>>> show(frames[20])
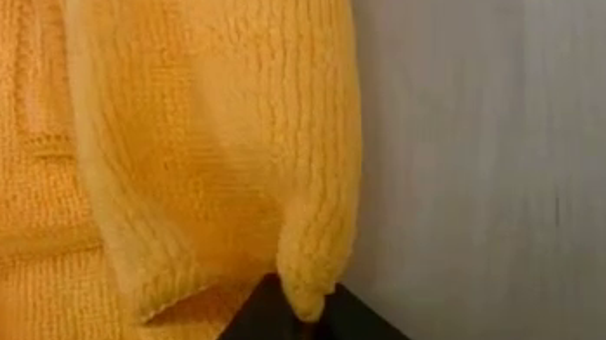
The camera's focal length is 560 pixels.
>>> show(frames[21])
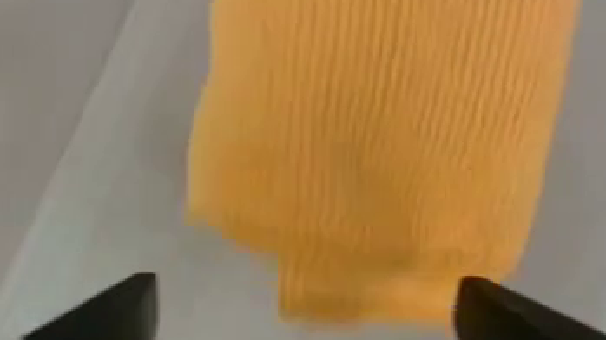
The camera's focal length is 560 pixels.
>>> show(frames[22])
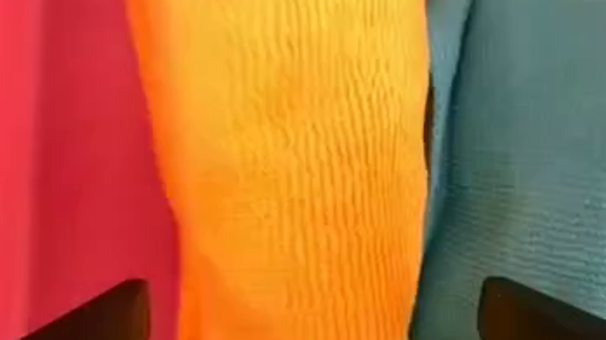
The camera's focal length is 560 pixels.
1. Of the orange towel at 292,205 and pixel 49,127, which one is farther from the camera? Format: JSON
{"estimate": "pixel 49,127"}
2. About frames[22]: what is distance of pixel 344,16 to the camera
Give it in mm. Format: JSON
{"estimate_mm": 93}
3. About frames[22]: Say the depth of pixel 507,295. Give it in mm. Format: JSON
{"estimate_mm": 96}
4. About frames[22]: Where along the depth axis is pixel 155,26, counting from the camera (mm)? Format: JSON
{"estimate_mm": 94}
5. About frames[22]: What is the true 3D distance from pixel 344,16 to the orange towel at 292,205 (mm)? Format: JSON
{"estimate_mm": 32}
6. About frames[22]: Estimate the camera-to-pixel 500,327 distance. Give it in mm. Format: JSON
{"estimate_mm": 94}
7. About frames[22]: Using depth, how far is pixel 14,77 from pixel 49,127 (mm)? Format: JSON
{"estimate_mm": 14}
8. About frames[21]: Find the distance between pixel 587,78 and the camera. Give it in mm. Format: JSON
{"estimate_mm": 138}
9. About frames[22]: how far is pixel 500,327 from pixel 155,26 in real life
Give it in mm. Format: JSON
{"estimate_mm": 76}
